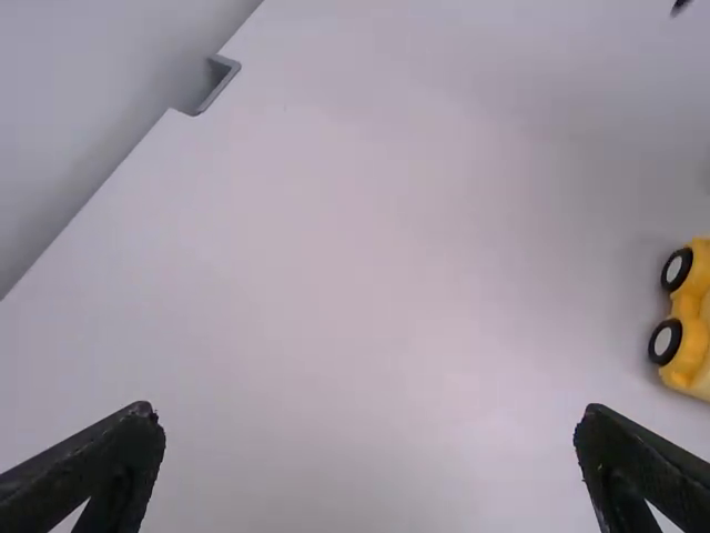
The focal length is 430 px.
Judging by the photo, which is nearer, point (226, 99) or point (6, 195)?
point (6, 195)

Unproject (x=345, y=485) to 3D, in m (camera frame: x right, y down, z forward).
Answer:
(-0.011, 0.120, 0.241)

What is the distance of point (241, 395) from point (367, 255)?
0.395 ft

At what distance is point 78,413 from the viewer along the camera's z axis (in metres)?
0.268

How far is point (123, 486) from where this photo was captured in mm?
82

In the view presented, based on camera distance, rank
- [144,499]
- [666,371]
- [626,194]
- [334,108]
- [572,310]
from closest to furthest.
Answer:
[144,499], [666,371], [572,310], [626,194], [334,108]

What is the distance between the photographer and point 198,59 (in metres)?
0.398

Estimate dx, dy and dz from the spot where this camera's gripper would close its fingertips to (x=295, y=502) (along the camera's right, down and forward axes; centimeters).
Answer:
(-3.9, 9.4, 14.5)

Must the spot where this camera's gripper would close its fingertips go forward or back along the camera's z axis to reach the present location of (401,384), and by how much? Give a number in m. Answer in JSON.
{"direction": "forward", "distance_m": 0.166}

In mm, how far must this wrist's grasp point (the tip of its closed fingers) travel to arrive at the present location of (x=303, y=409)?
175

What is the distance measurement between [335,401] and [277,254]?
10.7cm

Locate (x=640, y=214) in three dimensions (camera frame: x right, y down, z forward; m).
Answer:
(0.188, -0.038, 0.292)

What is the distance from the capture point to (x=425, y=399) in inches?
10.09

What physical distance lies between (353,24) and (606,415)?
15.57 inches

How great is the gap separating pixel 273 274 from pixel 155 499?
0.149 metres

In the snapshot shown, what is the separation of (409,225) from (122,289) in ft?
0.672

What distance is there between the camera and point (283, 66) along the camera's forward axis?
37.3 centimetres

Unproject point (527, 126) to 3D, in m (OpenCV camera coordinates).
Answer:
(0.124, -0.110, 0.328)

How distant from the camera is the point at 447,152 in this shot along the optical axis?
0.323 m

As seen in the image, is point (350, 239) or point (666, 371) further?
point (350, 239)

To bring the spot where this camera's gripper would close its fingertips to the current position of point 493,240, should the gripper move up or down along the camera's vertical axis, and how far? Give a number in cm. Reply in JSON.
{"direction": "up", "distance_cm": 5.5}

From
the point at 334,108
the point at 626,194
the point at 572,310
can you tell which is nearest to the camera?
the point at 572,310

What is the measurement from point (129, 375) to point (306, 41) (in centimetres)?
30.8

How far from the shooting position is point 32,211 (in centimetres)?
32.4

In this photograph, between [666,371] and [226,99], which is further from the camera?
[226,99]

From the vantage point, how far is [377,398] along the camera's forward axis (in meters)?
0.258

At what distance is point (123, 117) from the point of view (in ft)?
1.175
